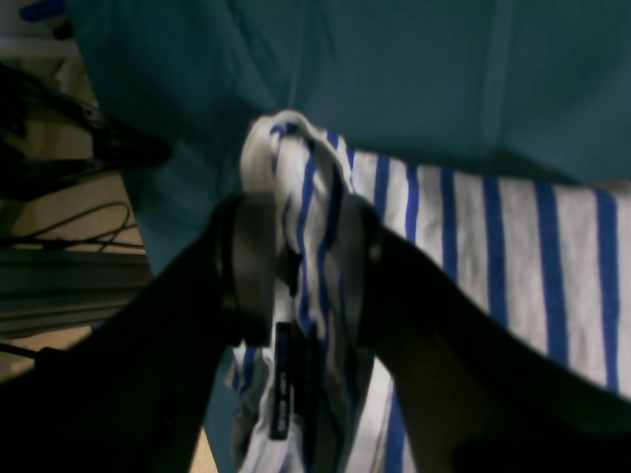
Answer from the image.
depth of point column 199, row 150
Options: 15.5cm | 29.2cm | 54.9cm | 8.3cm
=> 29.2cm
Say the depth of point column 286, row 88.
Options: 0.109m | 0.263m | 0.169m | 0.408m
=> 0.263m
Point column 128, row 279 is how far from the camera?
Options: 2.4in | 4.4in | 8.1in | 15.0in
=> 15.0in
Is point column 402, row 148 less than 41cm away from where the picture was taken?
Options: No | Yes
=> Yes
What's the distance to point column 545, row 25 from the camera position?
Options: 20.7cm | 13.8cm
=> 20.7cm
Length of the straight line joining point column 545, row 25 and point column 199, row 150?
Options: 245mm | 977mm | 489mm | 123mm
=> 245mm
